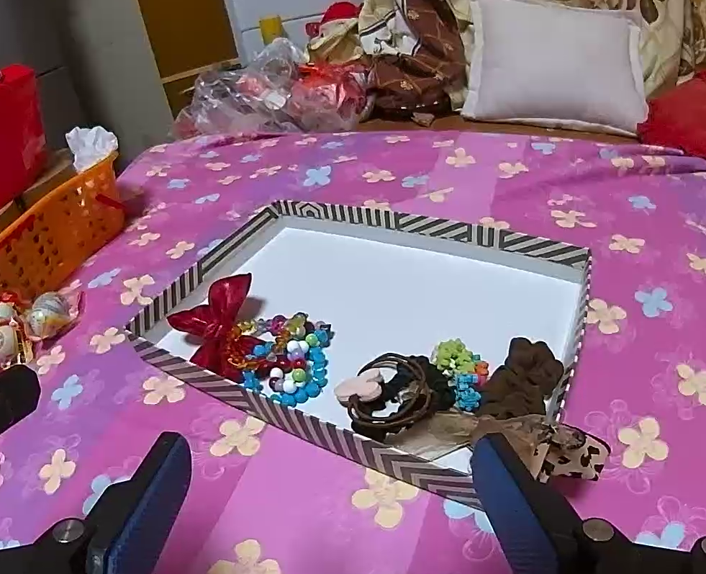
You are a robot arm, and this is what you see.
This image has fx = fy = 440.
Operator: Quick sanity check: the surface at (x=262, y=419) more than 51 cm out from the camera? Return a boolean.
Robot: False
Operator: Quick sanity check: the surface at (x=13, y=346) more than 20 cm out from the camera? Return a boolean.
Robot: True
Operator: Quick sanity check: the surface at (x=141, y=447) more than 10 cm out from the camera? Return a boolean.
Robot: True
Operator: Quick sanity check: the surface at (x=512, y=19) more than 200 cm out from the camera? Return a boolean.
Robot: False
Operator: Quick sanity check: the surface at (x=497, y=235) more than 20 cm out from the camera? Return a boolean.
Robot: True
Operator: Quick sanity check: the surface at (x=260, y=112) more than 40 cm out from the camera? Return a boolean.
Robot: True
